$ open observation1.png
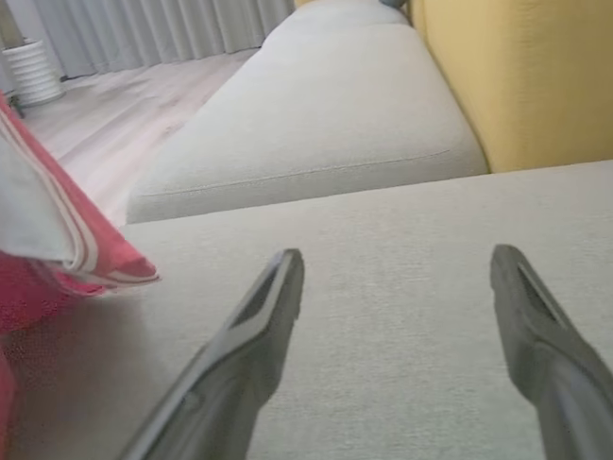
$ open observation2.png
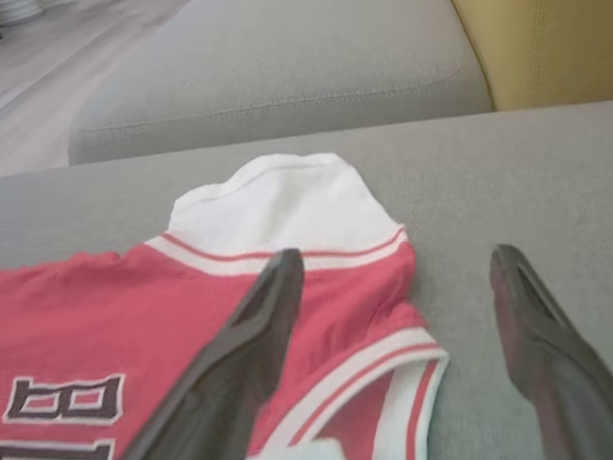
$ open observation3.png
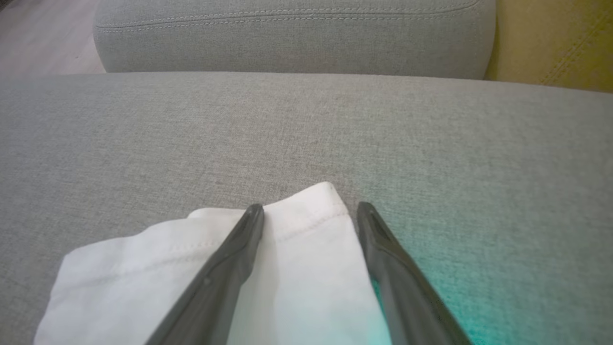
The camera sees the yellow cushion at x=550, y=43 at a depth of 22.7 centimetres.
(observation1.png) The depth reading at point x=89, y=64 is 406.8 centimetres.
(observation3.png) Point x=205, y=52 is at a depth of 30.1 centimetres.
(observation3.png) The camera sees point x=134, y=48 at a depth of 32.0 centimetres.
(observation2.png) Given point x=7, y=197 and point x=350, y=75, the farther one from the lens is point x=350, y=75.
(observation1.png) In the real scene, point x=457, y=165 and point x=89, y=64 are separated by 412.3 centimetres, point to point.
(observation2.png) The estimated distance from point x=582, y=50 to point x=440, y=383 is 40.1 centimetres.
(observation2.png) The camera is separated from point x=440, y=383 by 19.3 centimetres.
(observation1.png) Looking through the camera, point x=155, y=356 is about 34.3 centimetres away.
